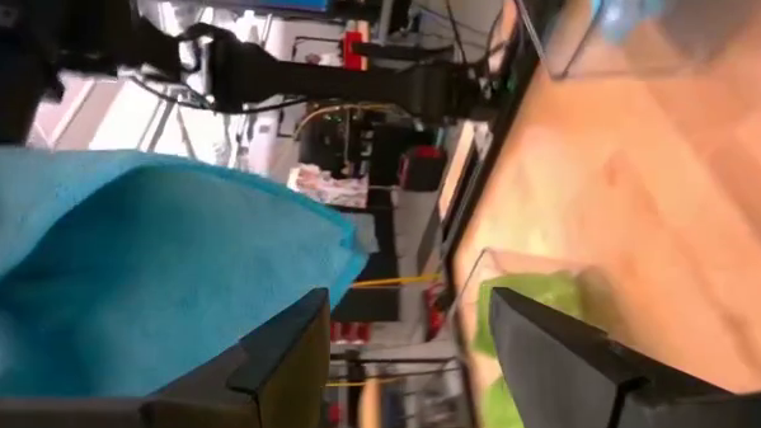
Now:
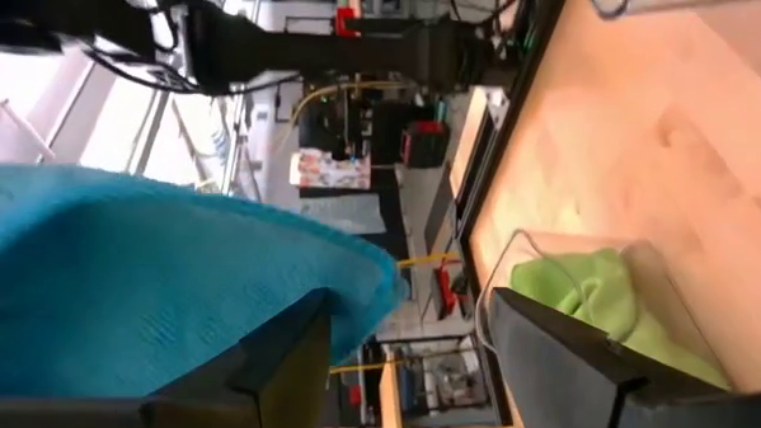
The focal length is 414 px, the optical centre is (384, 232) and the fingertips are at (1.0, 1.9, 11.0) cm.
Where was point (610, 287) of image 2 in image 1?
[561, 303]
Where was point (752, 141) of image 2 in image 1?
[671, 185]
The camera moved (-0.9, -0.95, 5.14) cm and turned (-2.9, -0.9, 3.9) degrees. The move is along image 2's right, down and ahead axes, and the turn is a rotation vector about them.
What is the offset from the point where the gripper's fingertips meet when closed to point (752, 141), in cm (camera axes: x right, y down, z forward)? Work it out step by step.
In image 1: (671, 185)
Lens distortion: small
With the camera's turn undone = (671, 185) rotated by (2.9, 0.9, -3.9) degrees = (679, 143)
Parallax in x = 679 - 752 = -73 px
Pixels from centre = 679 - 384 = 295 px
Depth = (focal length * move right - pixels from centre * move ahead) / parallax = (414 * (-0.9) - 295 * 5.14) / (-73) = (-372.6 - 1516.3) / (-73) = -1888.9 / (-73) = 25.9 cm
Right of the camera: about 23.4 cm
Down from the camera: about -5.8 cm
From the fingertips = (right, down, depth) - fingertips = (23.4, -5.8, 25.9) - (1.0, 1.9, 11.0) = (22.4, -7.7, 14.9) cm
Between the fingers? no
